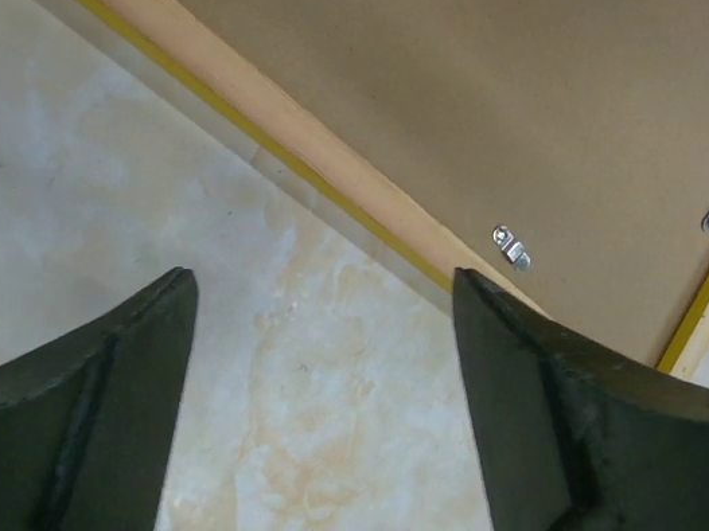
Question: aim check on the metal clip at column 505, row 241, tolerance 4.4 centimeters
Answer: no

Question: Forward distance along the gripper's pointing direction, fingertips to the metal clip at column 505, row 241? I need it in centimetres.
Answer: 6.1

